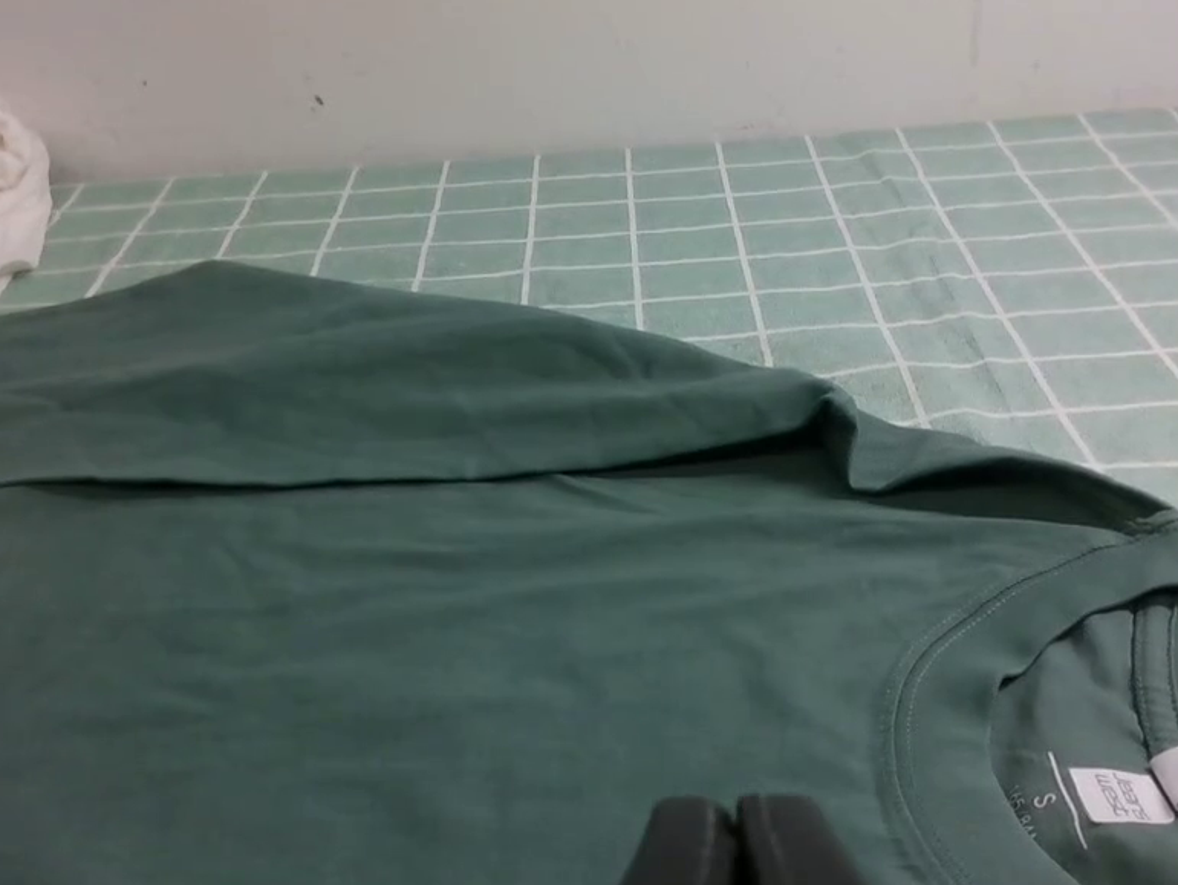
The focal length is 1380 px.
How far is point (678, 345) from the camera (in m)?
0.51
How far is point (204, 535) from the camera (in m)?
0.45
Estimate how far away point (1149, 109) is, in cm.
76.5
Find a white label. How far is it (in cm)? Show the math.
Location: (1120, 795)
Edges: (1078, 795), (1162, 797)
Size in pixels = sqrt((1162 - 1078)**2 + (797 - 795)**2) = 84 px
Physical size ~ 1.9 cm
Distance from the camera = focal length * physical size / size in pixels = 1380 * 1.9 / 84 = 31.2 cm
